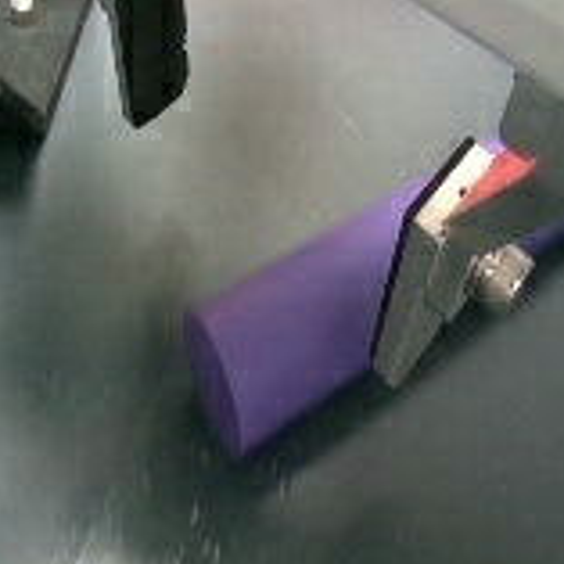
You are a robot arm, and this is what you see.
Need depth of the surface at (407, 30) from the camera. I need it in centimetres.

approximately 26.9 centimetres

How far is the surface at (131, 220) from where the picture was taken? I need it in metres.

approximately 0.194 metres

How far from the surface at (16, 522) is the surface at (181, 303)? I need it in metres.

approximately 0.069 metres

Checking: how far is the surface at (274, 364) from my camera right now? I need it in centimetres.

approximately 13.9 centimetres

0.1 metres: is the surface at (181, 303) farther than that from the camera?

yes

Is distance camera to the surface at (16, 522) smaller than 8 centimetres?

no

